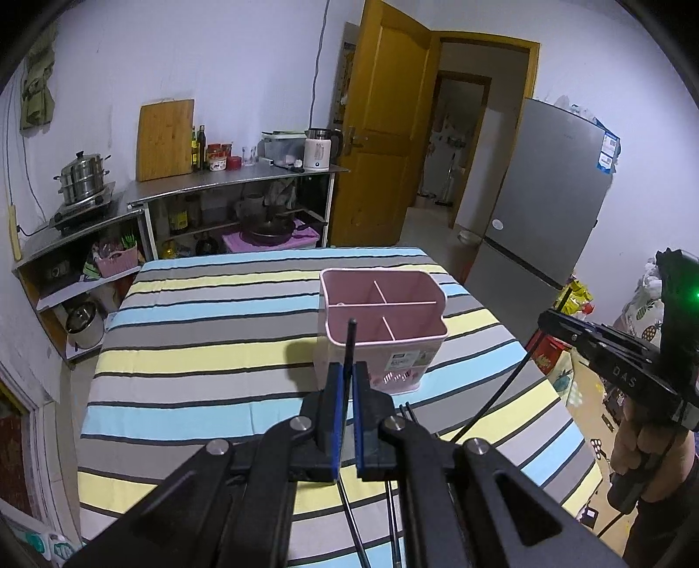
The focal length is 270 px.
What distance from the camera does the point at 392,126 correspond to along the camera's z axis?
1.55 metres

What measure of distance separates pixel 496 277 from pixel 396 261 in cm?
82.8

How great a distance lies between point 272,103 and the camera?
1279 mm

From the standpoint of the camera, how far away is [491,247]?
3.856ft

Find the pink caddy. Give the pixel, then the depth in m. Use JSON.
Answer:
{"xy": [382, 323], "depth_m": 0.312}

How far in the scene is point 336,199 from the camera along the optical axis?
5.351 feet

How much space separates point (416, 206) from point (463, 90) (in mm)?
1799

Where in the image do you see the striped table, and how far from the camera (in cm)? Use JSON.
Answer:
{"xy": [197, 350], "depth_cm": 34.8}

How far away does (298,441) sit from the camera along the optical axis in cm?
7.2

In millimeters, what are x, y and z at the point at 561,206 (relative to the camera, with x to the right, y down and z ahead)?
(927, -406, 828)

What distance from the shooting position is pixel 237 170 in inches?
48.50

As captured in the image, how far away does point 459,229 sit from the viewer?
2980 millimetres

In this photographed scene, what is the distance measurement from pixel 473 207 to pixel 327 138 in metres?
2.21

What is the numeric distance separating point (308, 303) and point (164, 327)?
0.26 metres

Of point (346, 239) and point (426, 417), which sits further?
point (346, 239)

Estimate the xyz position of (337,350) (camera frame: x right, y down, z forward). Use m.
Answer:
(-0.008, 0.051, 0.271)

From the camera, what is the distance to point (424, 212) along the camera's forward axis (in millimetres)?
3385

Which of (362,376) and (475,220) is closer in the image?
(362,376)
